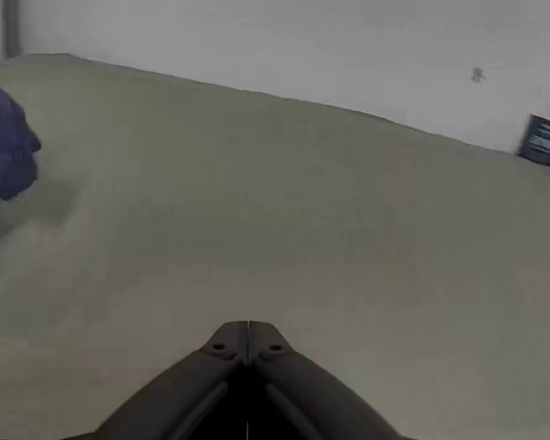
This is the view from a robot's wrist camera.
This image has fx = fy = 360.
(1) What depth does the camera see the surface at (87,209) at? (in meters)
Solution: Its depth is about 0.401 meters.
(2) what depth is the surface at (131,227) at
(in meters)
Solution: Close to 0.394 meters.
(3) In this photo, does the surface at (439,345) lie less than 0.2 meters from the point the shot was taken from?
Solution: no
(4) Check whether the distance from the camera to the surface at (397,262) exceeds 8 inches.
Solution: yes
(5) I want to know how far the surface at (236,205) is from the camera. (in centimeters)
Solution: The depth is 47.1 centimeters.
